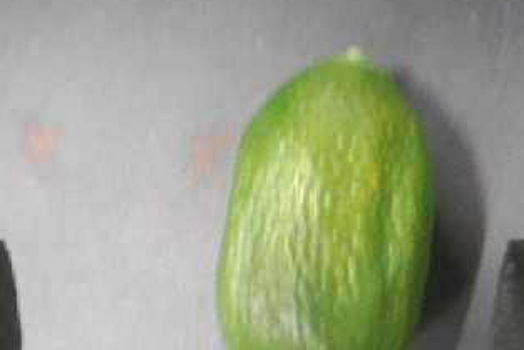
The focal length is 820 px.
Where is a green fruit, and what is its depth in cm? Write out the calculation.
Position in the image: (322, 277)
Endpoints: (228, 210), (429, 244)
Apparent span = √((429 − 228)² + (244 − 210)²) = 204 px
True span ≈ 4.6 cm
Distance from the camera = focal length × true span / apparent span = 820 × 4.6 / 204 = 18.5 cm
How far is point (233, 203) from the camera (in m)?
0.192
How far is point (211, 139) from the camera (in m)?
0.232
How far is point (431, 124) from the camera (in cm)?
21.7
